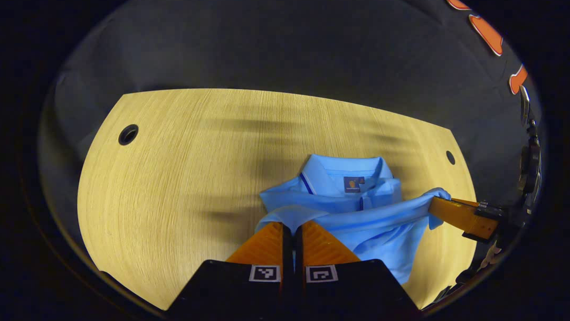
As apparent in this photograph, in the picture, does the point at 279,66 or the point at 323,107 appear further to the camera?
the point at 323,107

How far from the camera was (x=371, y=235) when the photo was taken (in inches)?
6.53

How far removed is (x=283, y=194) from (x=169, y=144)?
0.23 meters

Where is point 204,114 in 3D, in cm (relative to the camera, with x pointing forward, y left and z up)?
(30.1, 16.3, 10.2)

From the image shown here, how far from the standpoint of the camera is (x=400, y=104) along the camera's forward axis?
0.36 metres

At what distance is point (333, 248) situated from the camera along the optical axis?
0.09 meters

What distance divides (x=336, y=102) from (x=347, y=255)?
37.5 centimetres

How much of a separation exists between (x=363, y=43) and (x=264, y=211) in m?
0.37

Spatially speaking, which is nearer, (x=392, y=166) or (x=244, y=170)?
(x=244, y=170)

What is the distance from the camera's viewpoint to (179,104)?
0.30m

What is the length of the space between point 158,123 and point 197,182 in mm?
186

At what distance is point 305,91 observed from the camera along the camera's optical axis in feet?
1.12

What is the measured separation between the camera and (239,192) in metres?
0.24

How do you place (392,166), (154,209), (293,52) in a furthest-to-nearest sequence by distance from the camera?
1. (392,166)
2. (293,52)
3. (154,209)

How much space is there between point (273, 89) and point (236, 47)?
0.13 meters

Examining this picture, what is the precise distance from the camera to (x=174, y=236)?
0.18 m

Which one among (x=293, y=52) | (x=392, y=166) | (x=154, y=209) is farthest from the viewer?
(x=392, y=166)

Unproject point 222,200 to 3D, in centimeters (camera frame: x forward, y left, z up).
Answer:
(22.7, 9.0, -6.7)

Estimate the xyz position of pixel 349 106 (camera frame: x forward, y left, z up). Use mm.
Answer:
(373, -156, 150)

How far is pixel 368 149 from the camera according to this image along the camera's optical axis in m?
0.32

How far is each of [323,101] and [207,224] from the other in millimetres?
363

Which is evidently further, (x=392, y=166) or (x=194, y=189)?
(x=392, y=166)

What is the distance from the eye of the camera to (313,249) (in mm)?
95
